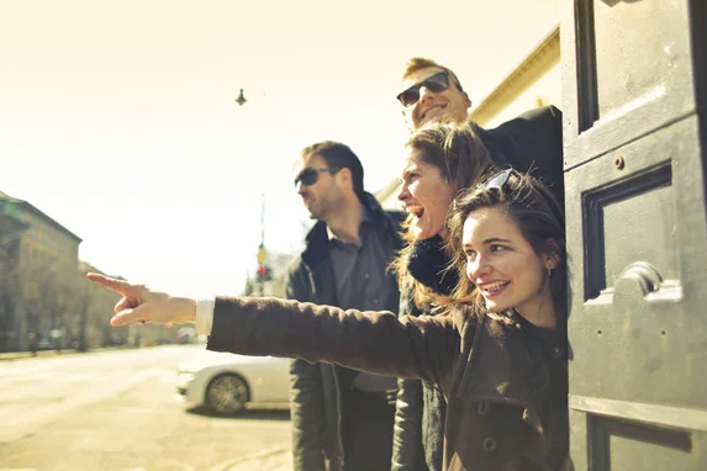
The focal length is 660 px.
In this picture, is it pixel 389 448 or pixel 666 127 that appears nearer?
pixel 666 127

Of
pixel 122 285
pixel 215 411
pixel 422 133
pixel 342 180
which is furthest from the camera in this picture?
pixel 215 411

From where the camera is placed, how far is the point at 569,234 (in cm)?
158

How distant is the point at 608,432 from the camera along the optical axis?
1.40m

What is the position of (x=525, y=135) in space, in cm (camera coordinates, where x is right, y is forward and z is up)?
(57, 219, 34)

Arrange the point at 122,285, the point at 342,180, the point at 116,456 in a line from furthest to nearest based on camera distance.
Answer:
the point at 116,456, the point at 342,180, the point at 122,285

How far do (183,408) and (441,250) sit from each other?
32.3 feet

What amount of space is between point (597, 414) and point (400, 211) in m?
2.48

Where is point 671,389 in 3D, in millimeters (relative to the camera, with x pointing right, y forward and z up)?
(583, 1203, -281)

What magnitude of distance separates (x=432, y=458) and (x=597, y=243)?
101cm

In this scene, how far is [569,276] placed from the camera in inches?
61.8

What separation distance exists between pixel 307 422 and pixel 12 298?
58.2 meters

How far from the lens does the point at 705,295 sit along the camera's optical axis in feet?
3.71

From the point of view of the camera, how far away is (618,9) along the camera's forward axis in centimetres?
148

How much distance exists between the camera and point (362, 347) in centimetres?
187

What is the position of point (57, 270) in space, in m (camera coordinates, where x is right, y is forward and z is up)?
(-29.03, 64.47, -3.45)

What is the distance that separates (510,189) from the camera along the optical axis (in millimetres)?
1898

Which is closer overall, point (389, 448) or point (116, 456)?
point (389, 448)

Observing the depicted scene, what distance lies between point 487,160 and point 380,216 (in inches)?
59.5

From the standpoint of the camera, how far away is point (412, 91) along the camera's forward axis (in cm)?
301

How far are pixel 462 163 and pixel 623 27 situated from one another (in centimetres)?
81

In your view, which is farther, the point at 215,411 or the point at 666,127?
the point at 215,411

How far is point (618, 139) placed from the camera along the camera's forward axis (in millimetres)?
1394
